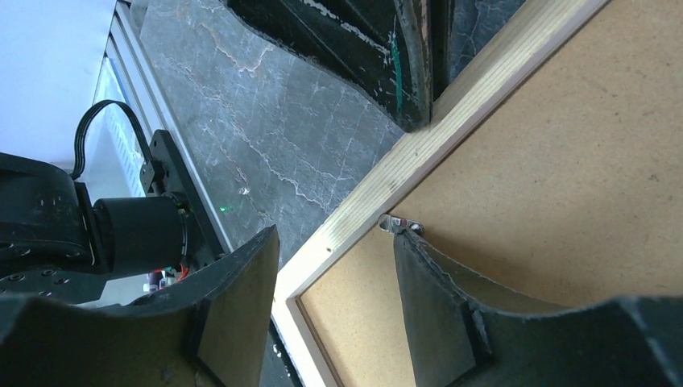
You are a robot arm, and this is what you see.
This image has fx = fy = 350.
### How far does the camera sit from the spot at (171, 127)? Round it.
approx. 33cm

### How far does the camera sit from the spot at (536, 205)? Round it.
approx. 12cm

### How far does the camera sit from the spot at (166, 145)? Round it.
approx. 32cm

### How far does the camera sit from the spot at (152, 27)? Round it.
approx. 36cm

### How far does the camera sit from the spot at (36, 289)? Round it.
approx. 20cm

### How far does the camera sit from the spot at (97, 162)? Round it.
approx. 48cm

